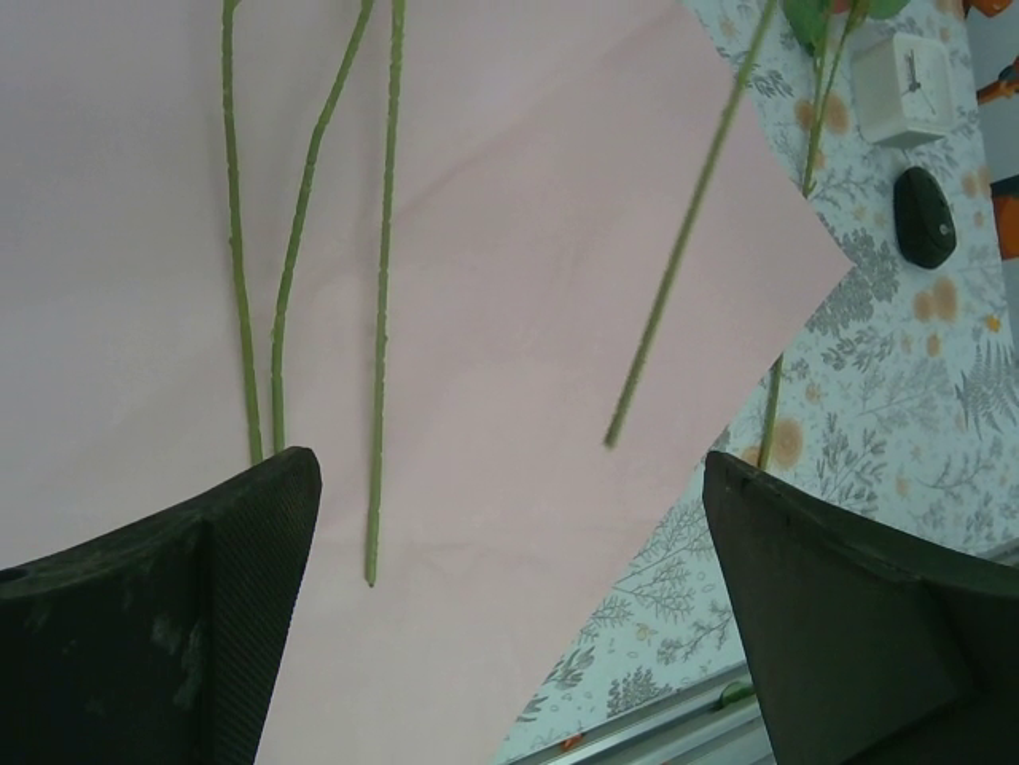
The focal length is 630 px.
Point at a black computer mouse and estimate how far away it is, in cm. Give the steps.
Position in the image: (925, 230)
Endpoints: (912, 167), (933, 269)
Apparent size = sqrt((933 - 912)^2 + (269 - 167)^2) = 104 px
True size ≈ 9.7 cm
Distance = focal length * true size / apparent size = 630 * 9.7 / 104 = 58.8 cm
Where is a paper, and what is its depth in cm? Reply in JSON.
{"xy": [558, 120], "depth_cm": 41.0}
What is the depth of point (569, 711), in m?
0.381
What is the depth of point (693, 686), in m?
0.427
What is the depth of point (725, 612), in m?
0.445
